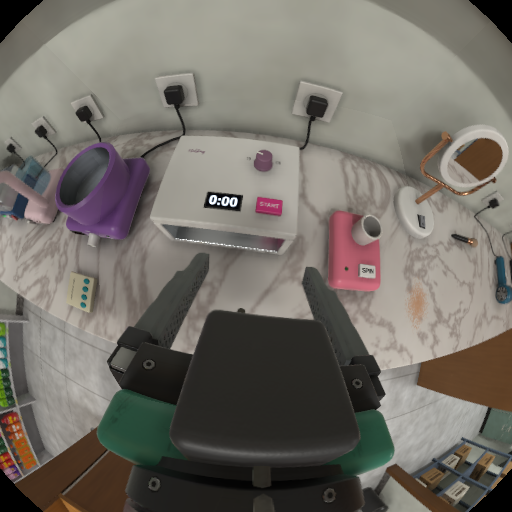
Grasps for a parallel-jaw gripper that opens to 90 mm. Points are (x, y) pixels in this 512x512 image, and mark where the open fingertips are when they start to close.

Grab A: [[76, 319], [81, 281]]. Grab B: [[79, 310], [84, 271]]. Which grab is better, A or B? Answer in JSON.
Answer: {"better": "B", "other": "finger_hits_object"}

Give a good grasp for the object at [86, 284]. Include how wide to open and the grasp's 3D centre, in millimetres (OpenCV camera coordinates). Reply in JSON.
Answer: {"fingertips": [[77, 311], [86, 271]], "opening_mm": 87, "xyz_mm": [-355, 72, 296]}

